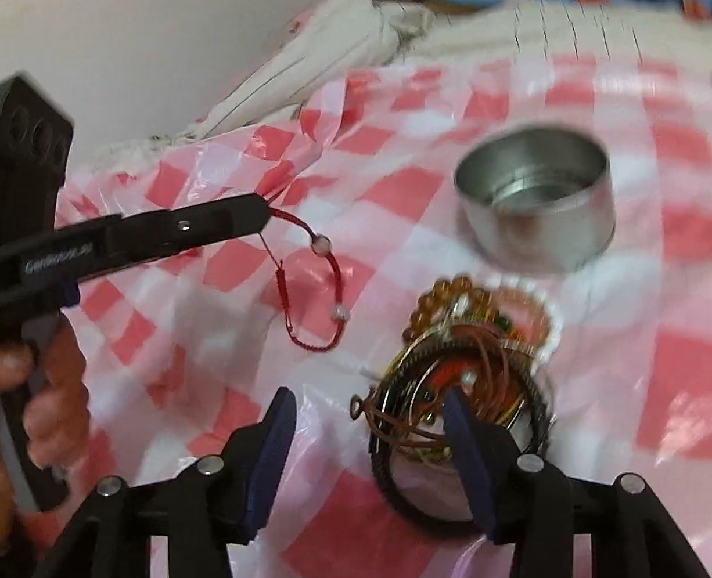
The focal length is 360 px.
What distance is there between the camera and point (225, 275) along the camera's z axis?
286 mm

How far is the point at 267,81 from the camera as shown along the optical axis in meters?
0.566

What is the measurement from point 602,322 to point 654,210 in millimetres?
101

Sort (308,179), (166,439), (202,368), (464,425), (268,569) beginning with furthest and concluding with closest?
(308,179), (202,368), (166,439), (268,569), (464,425)

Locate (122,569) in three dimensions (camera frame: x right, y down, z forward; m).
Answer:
(-0.047, 0.054, 0.042)

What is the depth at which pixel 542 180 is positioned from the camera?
0.223 m

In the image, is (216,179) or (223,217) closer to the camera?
(223,217)

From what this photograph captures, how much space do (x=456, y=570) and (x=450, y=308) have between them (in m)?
0.131

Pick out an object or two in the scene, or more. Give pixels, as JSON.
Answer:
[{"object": "red cord bracelet", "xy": [310, 292]}]

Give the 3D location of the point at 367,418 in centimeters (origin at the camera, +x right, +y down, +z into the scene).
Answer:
(0.5, 5.9, 15.6)

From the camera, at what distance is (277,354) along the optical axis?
0.689 ft

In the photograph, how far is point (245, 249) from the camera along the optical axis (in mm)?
302

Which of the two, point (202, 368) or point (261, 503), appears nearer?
point (261, 503)

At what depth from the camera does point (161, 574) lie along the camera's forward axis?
5.11 inches

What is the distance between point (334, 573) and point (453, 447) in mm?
80

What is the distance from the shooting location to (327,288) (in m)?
0.227

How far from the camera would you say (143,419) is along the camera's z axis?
9.13 inches

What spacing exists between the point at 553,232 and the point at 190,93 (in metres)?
0.987
